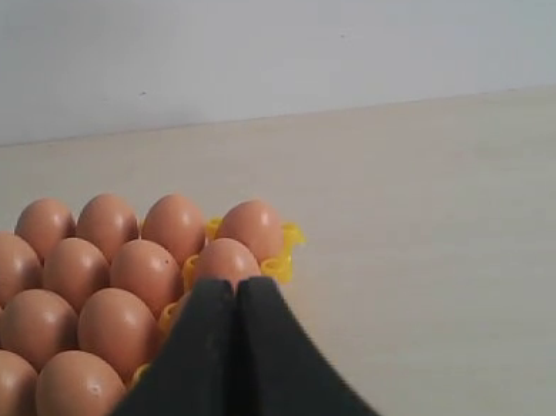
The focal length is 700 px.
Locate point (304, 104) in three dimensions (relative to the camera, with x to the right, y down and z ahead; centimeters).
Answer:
(2.8, -10.7, 72.3)

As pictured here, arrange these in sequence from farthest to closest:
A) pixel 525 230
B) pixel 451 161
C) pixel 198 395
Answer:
pixel 451 161
pixel 525 230
pixel 198 395

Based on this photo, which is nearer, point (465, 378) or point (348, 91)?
point (465, 378)

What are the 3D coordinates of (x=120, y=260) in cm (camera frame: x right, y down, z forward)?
(-9.3, 3.1, 41.5)

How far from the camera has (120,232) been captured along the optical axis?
464 millimetres

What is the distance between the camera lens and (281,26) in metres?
0.669

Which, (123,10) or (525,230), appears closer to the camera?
(525,230)

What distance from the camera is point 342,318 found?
463 millimetres

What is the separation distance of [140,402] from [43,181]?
0.602 m

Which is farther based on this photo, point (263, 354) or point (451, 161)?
point (451, 161)

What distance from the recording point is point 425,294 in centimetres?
47.7

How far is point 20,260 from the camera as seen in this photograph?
44.0cm

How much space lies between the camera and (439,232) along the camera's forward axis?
0.533m

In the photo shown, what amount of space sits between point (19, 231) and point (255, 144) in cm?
26.6

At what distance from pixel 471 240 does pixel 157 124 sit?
0.351 meters

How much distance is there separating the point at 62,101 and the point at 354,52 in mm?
302

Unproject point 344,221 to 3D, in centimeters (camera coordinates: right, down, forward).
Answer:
(5.1, 1.0, 55.5)

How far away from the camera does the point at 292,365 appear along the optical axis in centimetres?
9.0

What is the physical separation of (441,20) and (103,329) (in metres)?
0.464

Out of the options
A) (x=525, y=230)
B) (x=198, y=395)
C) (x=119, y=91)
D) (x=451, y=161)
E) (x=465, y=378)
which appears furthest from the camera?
(x=119, y=91)

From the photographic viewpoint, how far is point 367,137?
2.196 ft

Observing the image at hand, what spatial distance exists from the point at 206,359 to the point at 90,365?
276 mm

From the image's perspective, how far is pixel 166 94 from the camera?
707mm
